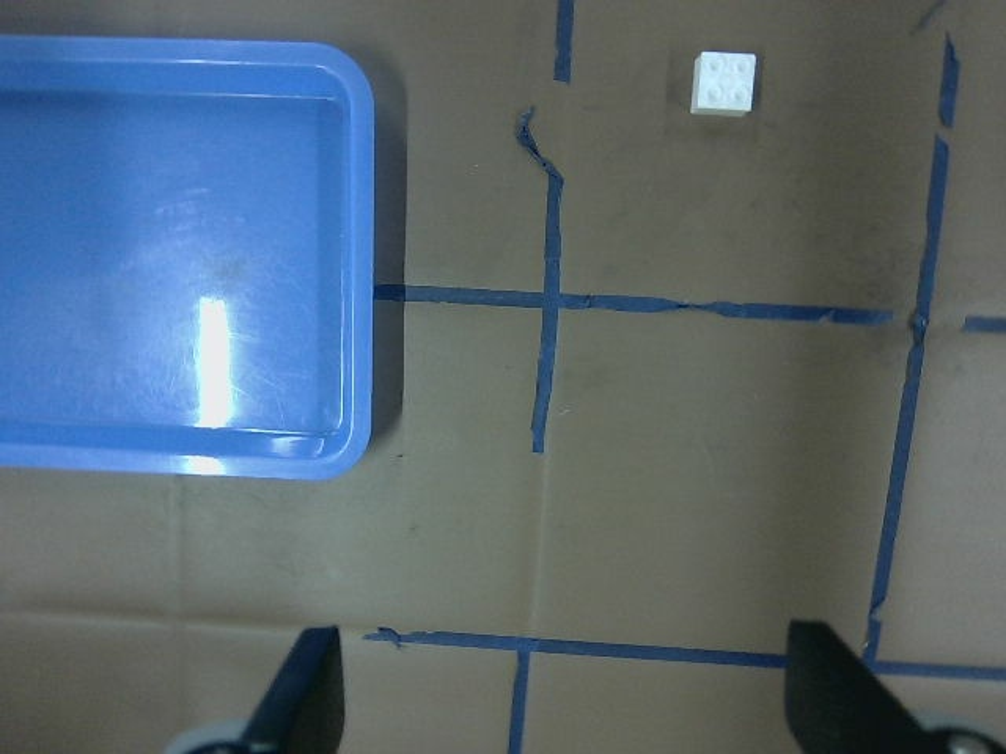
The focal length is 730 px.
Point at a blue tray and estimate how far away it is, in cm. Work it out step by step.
Position in the image: (186, 179)
Endpoints: (184, 472), (187, 40)
Span in the image = sqrt((187 - 184)**2 + (472 - 40)**2) = 432 px
Real span ~ 26.1 cm
Distance from the camera = focal length * real span / span in the image = 730 * 26.1 / 432 = 44.1 cm
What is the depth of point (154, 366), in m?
0.487
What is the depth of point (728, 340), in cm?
47.4
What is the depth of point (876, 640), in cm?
50.4
